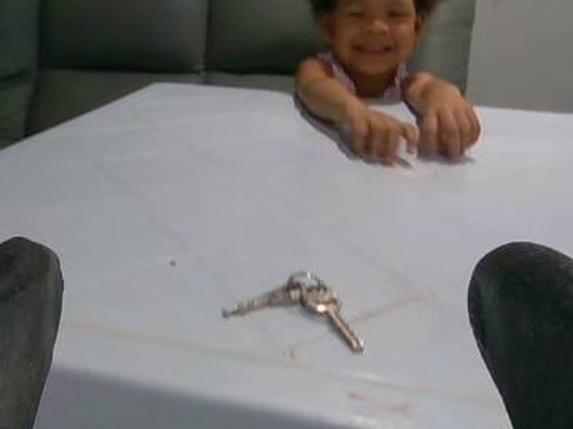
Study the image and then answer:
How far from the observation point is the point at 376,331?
0.335 meters

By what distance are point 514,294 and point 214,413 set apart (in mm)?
194

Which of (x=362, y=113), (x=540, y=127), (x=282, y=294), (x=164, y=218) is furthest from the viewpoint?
(x=540, y=127)

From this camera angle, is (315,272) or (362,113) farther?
(362,113)

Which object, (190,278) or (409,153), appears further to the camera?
(409,153)

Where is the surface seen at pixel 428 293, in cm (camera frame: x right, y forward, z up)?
(8.1, 38.2, -4.6)

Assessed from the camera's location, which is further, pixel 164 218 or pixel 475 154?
pixel 475 154

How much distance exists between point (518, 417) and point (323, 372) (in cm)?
20.5

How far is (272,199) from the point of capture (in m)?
0.535

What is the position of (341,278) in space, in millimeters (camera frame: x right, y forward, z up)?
(32, 395, -39)

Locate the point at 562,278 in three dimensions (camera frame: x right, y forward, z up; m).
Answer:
(0.035, 0.087, -0.008)

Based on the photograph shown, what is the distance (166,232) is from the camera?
1.473ft

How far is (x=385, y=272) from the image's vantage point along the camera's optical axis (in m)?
0.410

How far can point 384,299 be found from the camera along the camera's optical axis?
37.1cm

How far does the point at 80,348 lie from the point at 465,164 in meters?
0.494

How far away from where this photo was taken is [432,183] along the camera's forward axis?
61.7 centimetres

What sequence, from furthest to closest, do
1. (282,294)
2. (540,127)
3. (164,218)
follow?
(540,127), (164,218), (282,294)

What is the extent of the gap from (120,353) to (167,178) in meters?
0.290

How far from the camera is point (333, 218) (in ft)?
1.642

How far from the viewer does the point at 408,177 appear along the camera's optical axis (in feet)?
2.062

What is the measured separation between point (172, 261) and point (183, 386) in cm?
14.0

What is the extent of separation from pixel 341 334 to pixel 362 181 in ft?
0.951

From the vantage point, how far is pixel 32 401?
0.085m
